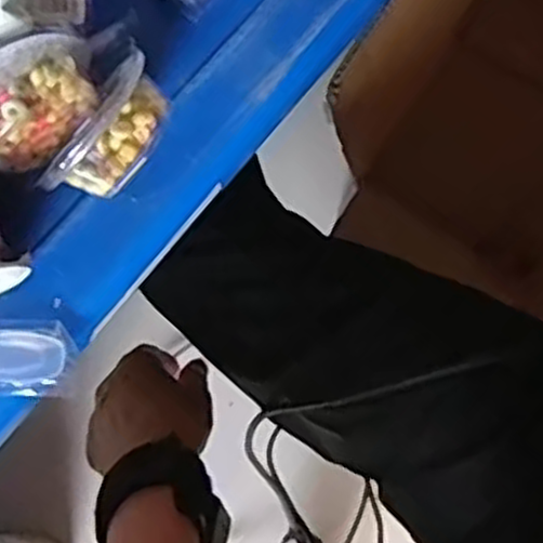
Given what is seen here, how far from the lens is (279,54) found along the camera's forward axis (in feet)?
1.26

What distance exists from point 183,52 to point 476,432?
249mm

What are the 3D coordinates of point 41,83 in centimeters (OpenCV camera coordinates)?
(-9.2, -7.5, 32.4)

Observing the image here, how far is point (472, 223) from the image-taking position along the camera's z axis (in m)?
0.99

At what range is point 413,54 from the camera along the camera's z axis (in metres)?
0.93

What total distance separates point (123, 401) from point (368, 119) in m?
0.57

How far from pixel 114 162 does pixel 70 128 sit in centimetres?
2.7

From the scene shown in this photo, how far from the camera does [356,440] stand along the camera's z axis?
19.02 inches

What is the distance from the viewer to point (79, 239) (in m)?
0.37

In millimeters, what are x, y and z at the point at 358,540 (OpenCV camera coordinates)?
(74, 226, 740)

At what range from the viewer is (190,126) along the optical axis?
38.3cm

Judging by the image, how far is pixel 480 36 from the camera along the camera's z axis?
89.4 cm

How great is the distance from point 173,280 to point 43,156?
0.17 m

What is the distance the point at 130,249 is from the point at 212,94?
0.268ft

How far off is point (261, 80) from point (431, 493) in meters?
0.24

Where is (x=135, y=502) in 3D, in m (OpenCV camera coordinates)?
(-0.068, 0.113, 0.430)

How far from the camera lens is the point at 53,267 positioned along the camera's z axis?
366 mm

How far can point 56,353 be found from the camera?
36.0 cm
